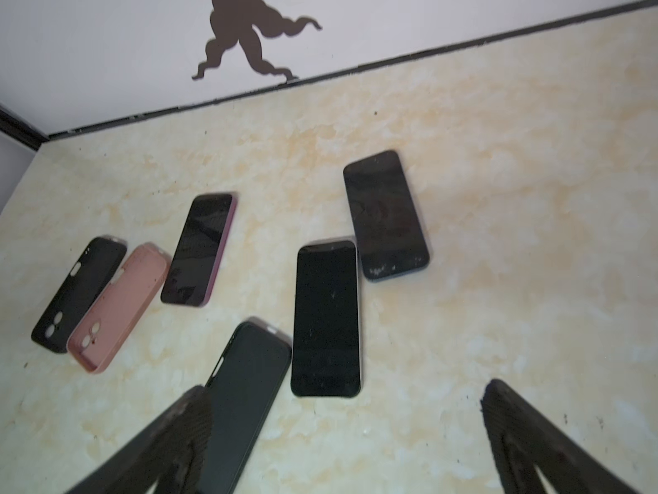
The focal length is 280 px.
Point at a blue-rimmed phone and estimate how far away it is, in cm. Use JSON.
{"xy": [384, 214], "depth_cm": 31.5}
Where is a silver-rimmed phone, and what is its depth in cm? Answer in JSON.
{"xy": [325, 318], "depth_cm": 28.7}
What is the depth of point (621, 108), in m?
0.297
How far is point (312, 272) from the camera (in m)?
0.310
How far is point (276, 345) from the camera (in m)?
0.297
